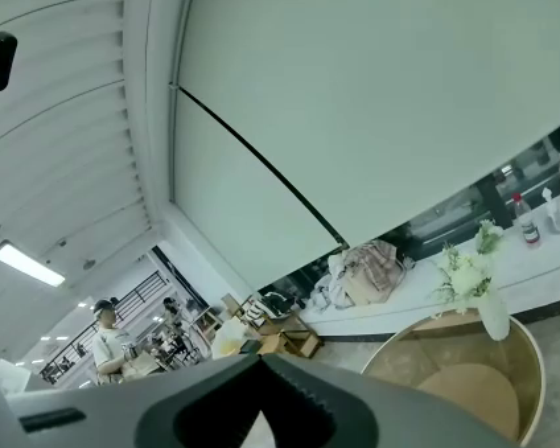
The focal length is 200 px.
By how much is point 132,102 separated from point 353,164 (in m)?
1.96

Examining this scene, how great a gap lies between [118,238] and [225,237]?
206.8cm

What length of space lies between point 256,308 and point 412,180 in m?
1.56

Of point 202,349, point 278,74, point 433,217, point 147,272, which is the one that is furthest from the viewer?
point 147,272

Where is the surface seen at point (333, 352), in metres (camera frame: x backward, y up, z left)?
(-1.550, -1.137, -0.508)

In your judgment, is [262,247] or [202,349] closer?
[262,247]

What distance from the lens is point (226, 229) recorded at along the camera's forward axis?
227.5 cm

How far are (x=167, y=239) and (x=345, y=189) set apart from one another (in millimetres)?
3625

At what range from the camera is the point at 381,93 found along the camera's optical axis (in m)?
0.77

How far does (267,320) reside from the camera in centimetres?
168.0

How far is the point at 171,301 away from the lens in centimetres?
354.1

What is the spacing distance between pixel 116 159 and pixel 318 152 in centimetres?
220.7

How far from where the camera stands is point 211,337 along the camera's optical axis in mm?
3351

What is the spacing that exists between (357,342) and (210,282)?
2566 mm

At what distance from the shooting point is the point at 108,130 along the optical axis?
1.53 m

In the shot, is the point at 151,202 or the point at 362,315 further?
the point at 151,202

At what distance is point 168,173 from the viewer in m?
2.40

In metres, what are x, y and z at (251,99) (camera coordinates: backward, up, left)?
(-1.168, 0.780, 0.163)

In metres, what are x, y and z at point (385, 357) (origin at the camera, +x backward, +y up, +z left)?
(-0.669, -0.534, -0.452)

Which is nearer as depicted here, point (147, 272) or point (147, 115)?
point (147, 115)

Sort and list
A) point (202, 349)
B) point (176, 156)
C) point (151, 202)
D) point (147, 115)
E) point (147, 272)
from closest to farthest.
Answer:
1. point (147, 115)
2. point (176, 156)
3. point (151, 202)
4. point (202, 349)
5. point (147, 272)

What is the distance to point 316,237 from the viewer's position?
4.756ft

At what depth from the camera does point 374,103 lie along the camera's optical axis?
0.81m
